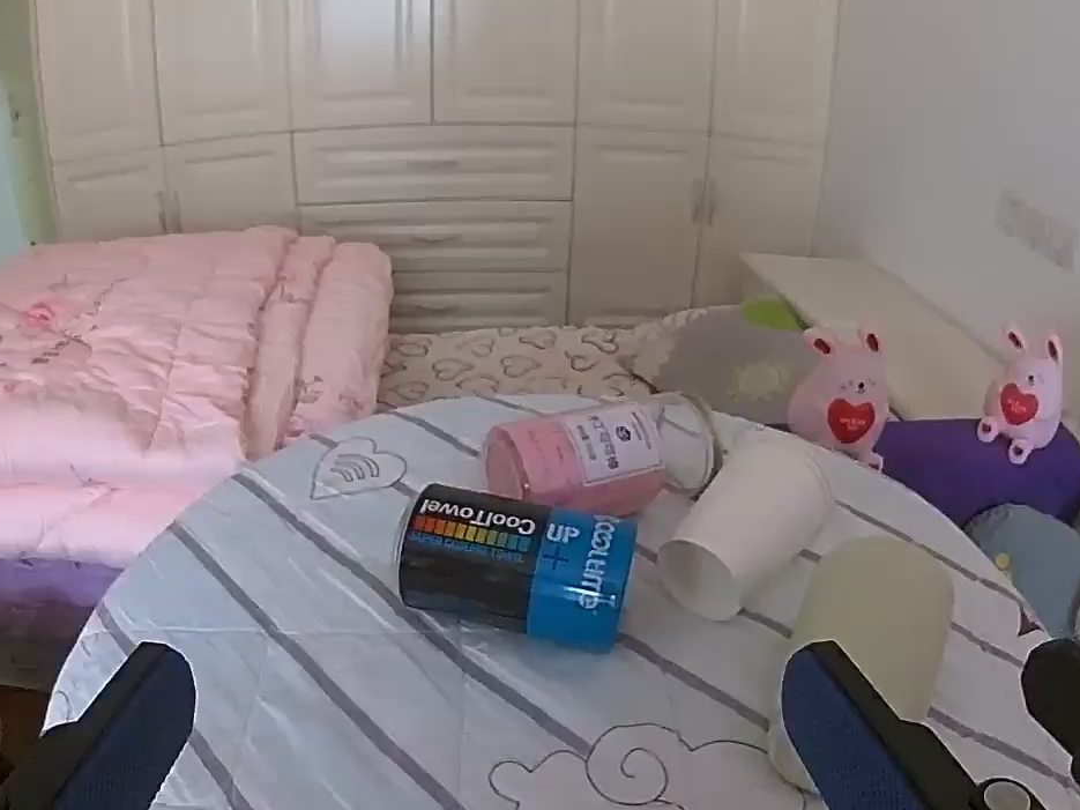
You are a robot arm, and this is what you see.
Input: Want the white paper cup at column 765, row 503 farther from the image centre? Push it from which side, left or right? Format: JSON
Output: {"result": "left"}
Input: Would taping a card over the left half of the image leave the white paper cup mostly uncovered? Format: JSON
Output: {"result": "yes"}
